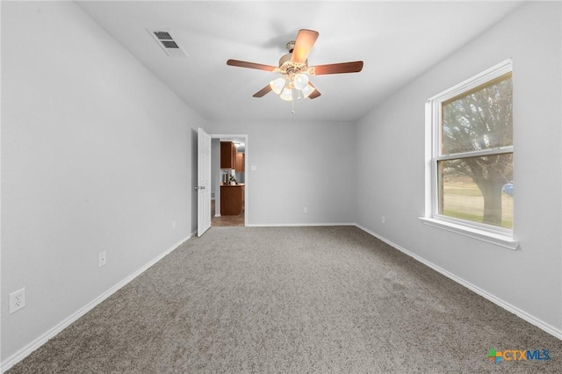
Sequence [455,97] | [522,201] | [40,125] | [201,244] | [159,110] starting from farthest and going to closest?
1. [201,244]
2. [159,110]
3. [455,97]
4. [522,201]
5. [40,125]

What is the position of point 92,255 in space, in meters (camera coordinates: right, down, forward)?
(-1.58, 0.57, 1.70)

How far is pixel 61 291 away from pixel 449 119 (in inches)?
157

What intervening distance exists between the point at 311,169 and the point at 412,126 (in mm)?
2261

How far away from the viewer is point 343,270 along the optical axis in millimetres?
2379

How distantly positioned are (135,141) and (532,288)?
3.76 m

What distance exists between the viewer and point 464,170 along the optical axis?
2215 millimetres

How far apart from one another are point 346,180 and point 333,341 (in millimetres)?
3825

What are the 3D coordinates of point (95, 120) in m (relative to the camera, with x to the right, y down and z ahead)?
(-1.58, -0.57, 1.73)

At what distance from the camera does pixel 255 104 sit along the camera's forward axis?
3607 millimetres

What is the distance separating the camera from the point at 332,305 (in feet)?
5.61

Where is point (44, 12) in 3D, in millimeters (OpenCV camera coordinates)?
(-1563, -1151, 1343)

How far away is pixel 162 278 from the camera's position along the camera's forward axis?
2.19 metres

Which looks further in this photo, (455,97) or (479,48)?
(455,97)

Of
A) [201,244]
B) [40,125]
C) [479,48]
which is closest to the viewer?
[40,125]

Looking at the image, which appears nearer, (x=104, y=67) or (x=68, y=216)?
(x=68, y=216)

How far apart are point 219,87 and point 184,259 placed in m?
2.46

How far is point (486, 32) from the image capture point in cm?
184

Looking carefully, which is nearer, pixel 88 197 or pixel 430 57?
pixel 88 197

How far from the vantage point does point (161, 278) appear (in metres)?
2.19

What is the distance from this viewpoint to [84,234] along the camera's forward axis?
1.63 metres

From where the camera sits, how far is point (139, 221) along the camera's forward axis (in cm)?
232

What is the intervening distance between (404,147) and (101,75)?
143 inches
